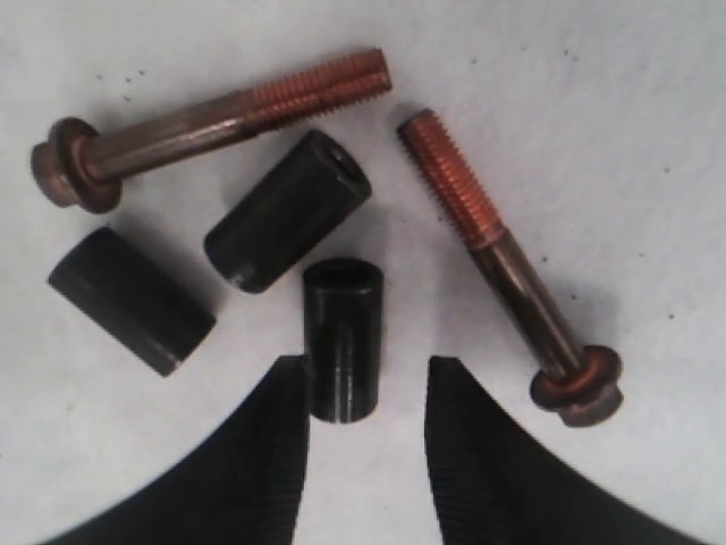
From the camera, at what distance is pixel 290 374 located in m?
0.10

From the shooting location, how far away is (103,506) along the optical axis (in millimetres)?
156

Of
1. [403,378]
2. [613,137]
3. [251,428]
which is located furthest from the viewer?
[403,378]

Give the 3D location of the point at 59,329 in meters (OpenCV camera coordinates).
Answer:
(-0.074, 0.020, 0.138)

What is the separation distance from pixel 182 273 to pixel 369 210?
0.151 feet

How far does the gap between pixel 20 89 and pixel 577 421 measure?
13.5 centimetres

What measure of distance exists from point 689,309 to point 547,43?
0.204 feet

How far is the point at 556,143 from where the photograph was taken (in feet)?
0.36

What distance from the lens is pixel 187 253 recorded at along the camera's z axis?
12.7cm

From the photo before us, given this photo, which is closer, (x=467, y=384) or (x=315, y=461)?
(x=467, y=384)

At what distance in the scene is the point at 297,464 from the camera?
0.340 ft

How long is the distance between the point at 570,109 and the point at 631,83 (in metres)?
0.01

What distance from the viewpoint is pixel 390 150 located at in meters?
0.11

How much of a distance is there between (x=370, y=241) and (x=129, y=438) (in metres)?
0.08

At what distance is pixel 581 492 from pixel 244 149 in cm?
8.7

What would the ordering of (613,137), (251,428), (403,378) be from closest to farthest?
(251,428) < (613,137) < (403,378)

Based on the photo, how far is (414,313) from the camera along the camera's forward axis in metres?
0.12

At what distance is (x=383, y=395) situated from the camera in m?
0.13

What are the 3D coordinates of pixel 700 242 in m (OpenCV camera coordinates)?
(0.067, -0.001, 0.113)

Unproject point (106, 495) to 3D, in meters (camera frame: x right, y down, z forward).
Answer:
(-0.070, 0.067, 0.154)

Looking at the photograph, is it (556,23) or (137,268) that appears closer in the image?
(556,23)

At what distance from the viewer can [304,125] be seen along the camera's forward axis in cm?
11.4

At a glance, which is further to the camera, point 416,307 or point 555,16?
point 416,307
